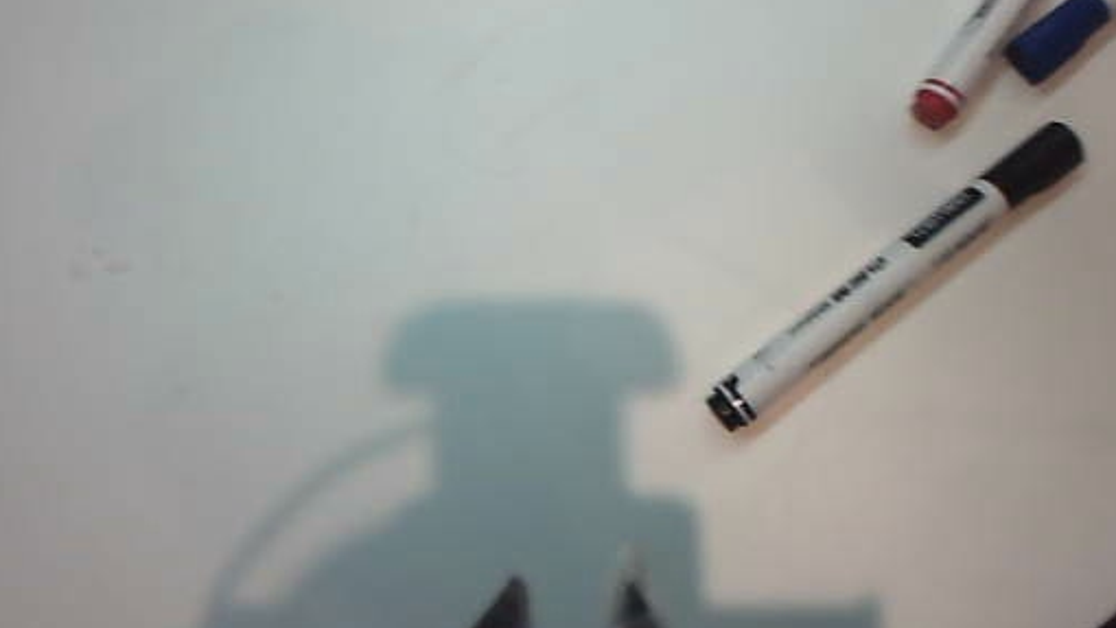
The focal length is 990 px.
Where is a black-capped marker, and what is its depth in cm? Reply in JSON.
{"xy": [1049, 154], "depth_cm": 31.5}
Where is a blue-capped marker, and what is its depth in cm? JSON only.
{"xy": [1049, 44], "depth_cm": 32.2}
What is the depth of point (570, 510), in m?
0.309
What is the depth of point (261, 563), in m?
0.309
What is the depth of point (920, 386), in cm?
31.3
